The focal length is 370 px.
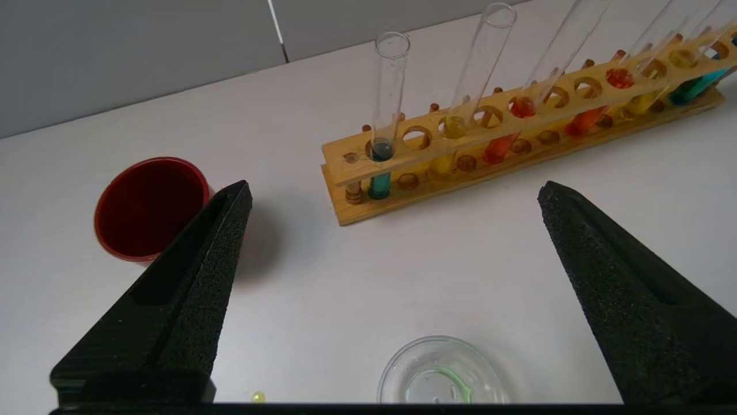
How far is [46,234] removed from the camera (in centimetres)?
35.8

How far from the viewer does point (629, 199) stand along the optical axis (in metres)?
0.36

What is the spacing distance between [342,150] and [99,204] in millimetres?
181

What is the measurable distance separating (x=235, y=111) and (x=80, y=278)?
222 millimetres

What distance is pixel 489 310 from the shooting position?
31.6 cm

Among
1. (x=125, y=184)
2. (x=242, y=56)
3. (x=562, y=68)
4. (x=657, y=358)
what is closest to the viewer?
(x=657, y=358)

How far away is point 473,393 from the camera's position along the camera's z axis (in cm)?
28.7

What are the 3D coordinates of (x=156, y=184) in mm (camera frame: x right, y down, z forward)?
(-167, -16, 297)

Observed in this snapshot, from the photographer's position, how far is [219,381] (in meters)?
0.30

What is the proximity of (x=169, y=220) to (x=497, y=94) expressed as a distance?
0.31 metres

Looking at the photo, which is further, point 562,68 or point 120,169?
point 120,169

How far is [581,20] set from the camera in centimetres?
22.0

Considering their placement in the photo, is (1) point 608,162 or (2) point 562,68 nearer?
(2) point 562,68

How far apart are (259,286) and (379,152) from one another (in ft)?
0.53

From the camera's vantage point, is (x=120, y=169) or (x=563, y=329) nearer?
(x=563, y=329)

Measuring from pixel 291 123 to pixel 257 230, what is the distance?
127mm

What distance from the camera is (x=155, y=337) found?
0.224ft

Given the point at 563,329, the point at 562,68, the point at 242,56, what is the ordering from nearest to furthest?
the point at 562,68
the point at 563,329
the point at 242,56

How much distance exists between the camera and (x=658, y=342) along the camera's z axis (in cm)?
7.3

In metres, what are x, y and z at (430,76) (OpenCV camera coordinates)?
(0.076, -0.148, 0.428)

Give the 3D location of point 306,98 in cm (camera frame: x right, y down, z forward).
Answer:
(-6.6, -11.9, 41.9)

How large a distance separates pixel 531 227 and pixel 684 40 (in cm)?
21.1

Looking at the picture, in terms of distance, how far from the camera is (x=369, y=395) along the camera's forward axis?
29.2cm
